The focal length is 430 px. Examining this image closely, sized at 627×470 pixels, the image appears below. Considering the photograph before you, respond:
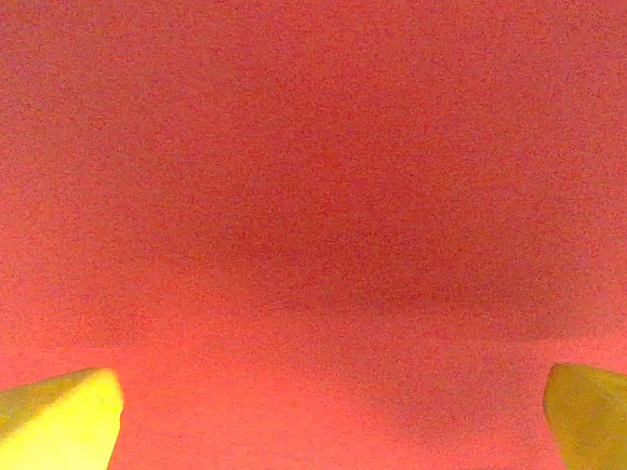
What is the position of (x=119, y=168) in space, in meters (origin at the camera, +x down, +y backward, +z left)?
(-0.014, -0.088, 0.040)

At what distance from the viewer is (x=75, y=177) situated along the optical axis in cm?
8.9

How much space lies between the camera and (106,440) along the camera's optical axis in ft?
0.299

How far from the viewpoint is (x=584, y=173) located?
88 mm

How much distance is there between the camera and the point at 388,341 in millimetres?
101

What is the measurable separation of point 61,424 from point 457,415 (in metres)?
0.089

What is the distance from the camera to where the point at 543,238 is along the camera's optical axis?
93 mm

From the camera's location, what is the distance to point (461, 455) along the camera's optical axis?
11.5 centimetres

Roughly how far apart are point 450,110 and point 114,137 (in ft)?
0.223

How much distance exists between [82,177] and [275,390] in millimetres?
67

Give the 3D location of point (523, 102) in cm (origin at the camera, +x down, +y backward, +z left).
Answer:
(-2.7, -8.3, -4.2)

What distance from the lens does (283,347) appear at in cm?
10.2

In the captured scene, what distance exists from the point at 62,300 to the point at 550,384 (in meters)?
0.112

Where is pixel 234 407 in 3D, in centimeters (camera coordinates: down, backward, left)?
(4.5, -11.0, 2.0)

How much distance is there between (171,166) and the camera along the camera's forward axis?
88mm

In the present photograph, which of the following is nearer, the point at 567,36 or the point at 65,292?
the point at 567,36

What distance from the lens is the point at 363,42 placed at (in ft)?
0.262

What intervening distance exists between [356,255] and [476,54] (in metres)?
0.047

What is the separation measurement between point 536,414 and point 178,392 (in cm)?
9.4

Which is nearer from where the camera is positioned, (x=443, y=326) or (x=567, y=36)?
(x=567, y=36)
